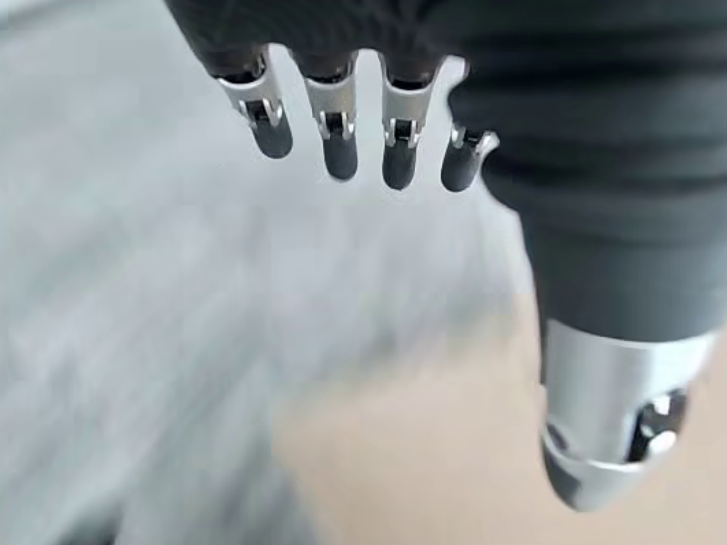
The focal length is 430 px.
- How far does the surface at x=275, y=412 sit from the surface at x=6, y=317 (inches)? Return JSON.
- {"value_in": 17.7}
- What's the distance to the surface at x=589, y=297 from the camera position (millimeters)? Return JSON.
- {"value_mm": 68}
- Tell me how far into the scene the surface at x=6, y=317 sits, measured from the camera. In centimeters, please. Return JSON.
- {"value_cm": 67.3}
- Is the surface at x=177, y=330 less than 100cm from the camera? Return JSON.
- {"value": true}
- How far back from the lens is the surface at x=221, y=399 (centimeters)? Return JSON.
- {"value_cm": 75.7}
